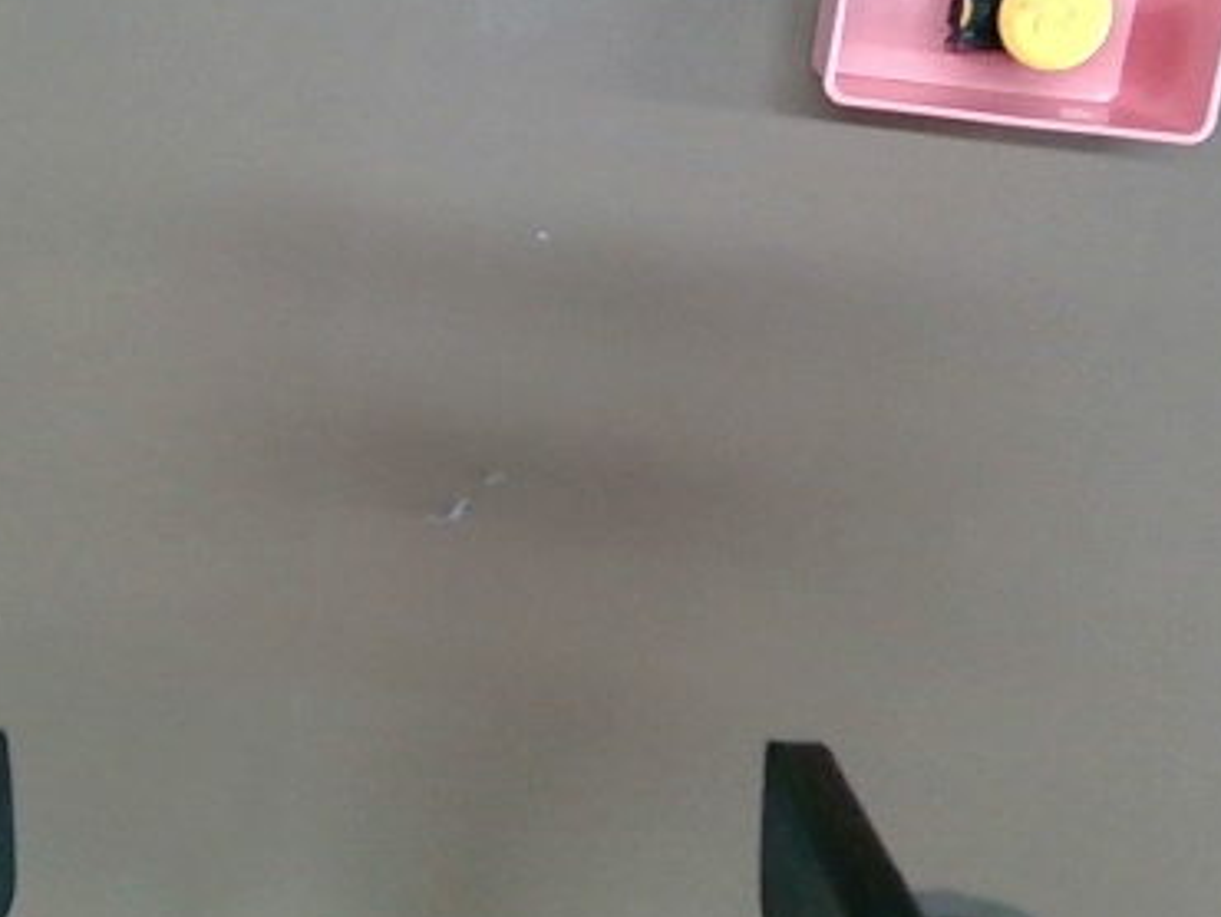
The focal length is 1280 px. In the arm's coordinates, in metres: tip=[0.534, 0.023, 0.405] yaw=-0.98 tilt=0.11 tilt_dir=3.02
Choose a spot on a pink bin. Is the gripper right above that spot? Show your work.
Pink bin: at (872, 70)
Going straight down, the gripper lands at: (513, 262)
Offset right in the image: about 0.152 m
Offset up in the image: about 0.082 m
Image right, in the arm's axes = (cos(yaw), sin(yaw)) = (cos(-0.98), sin(-0.98)) = (0.557, -0.830)
Image up, in the arm's axes = (-sin(yaw), cos(yaw)) = (0.830, 0.557)
Move = offset right * image right + offset up * image up = 0.152 * (0.557, -0.830) + 0.082 * (0.830, 0.557) = (0.153, -0.080) m
Goal = tip + move = (0.534, 0.023) + (0.153, -0.080) = (0.687, -0.057) m
Distance to move = sqrt(0.153^2 + (-0.080)^2) = 0.173 m
Lined up (within 0.02 m)? 0.173 >= 0.02, so no
